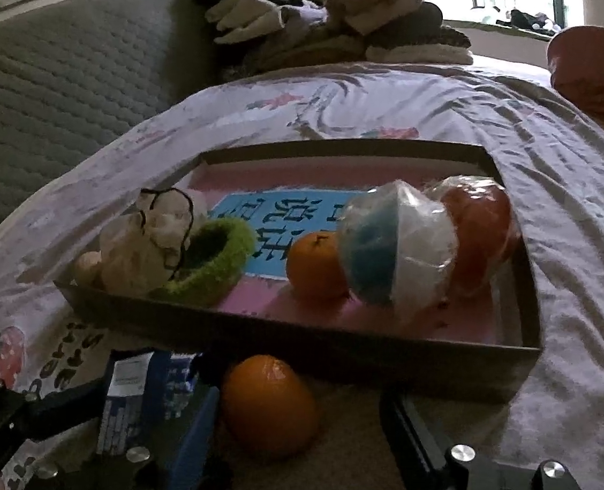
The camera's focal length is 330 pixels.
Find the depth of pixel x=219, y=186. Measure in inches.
13.1 inches
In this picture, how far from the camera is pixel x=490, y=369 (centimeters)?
10.2 centimeters
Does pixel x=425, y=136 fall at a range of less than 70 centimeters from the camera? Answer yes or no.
yes
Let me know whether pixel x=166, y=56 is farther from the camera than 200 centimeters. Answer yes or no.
no
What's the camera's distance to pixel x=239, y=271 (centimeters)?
19.2 centimeters
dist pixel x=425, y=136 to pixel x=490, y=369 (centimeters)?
32.9 centimeters
